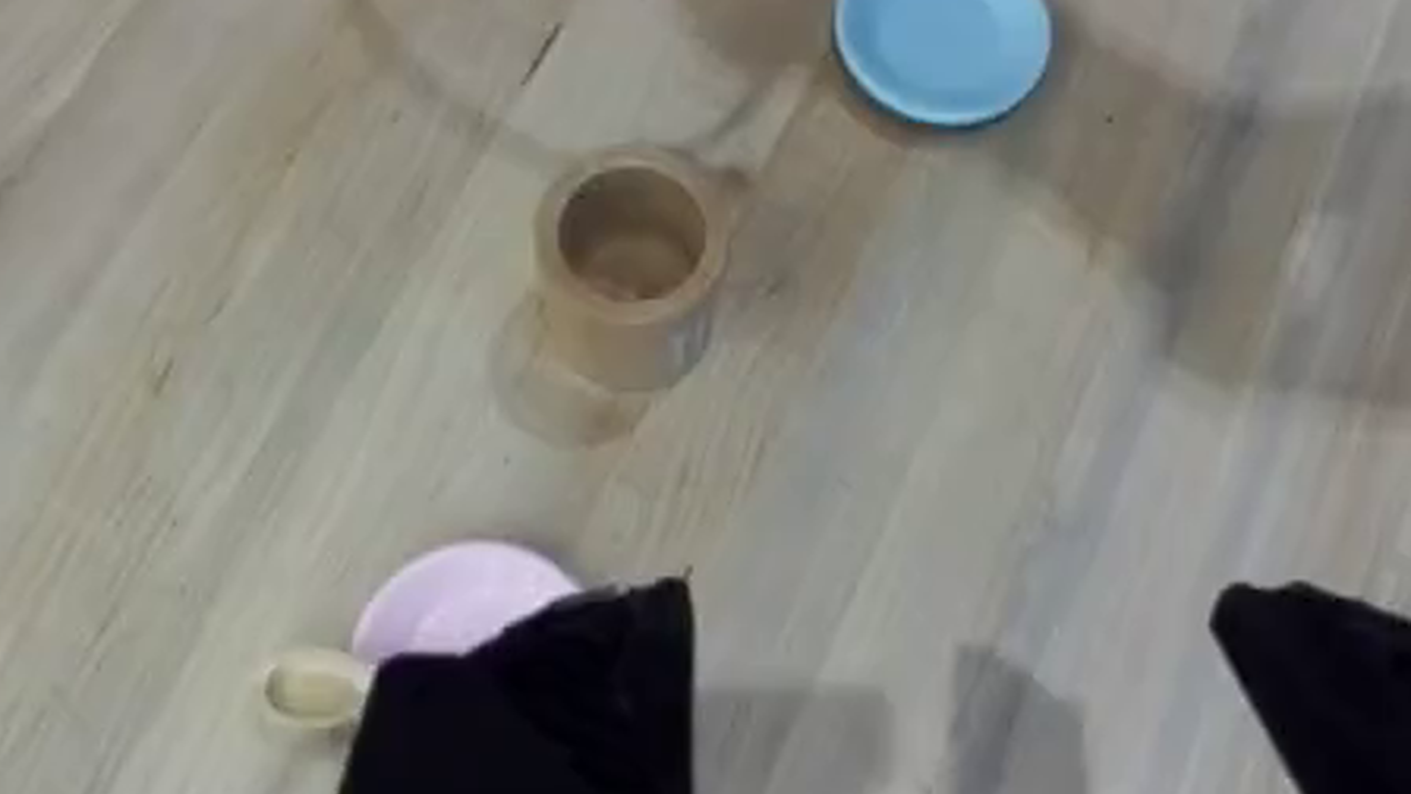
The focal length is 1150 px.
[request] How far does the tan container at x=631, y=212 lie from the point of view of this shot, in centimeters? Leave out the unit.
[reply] 36
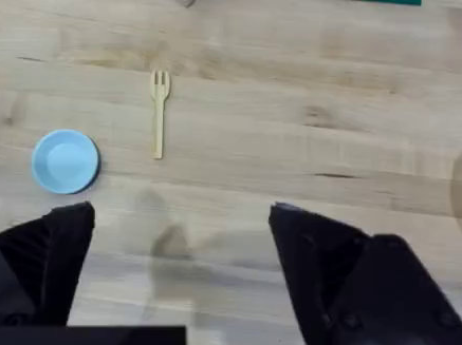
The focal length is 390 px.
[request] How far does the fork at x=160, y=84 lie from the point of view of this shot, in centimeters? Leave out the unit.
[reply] 48
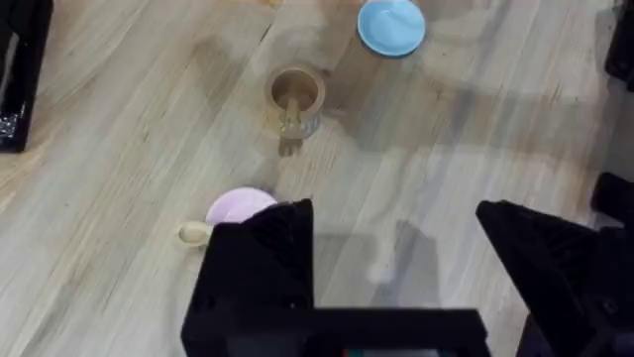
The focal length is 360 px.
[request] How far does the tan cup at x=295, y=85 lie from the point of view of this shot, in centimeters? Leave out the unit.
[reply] 36
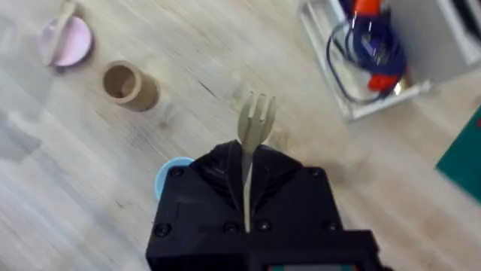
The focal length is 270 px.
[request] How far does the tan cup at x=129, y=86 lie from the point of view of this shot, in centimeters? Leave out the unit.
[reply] 39
